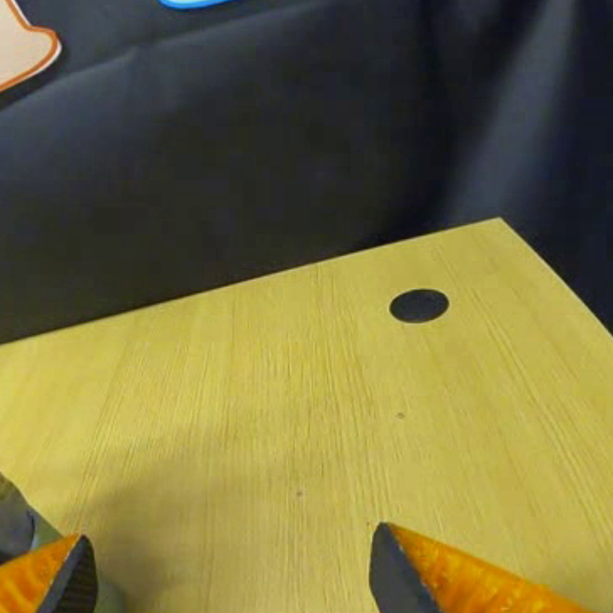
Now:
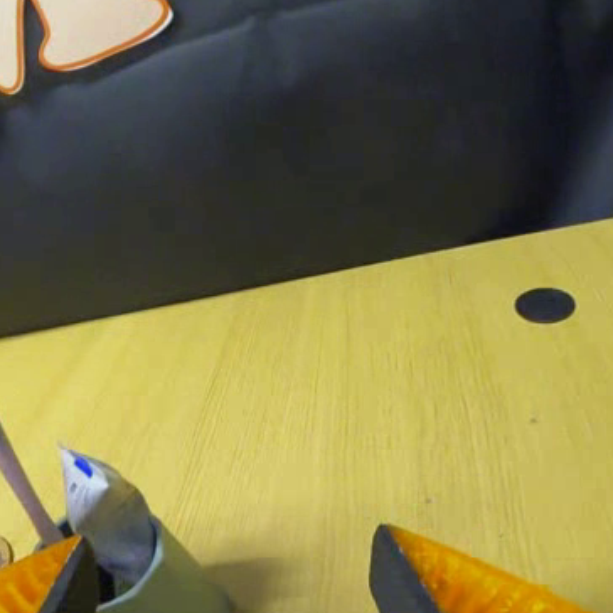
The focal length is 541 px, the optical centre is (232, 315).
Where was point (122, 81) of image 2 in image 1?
[16, 113]
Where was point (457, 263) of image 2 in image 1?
[338, 271]
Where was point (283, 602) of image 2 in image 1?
[169, 594]
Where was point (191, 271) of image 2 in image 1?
[88, 292]
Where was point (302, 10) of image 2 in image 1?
[180, 38]
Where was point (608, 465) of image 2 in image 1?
[477, 453]
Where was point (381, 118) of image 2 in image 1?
[258, 137]
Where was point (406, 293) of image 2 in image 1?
[288, 303]
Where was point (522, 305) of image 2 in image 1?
[397, 307]
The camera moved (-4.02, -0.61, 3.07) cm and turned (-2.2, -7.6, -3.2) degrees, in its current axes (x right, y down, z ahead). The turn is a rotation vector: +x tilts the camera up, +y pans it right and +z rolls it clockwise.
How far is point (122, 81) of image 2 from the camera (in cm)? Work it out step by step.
In image 1: (16, 113)
Lens distortion: too large to triangulate
Depth by eye ≈ 53.8 cm
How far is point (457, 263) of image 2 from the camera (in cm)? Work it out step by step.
In image 1: (338, 271)
Lens distortion: too large to triangulate
Depth by eye ≈ 53.9 cm
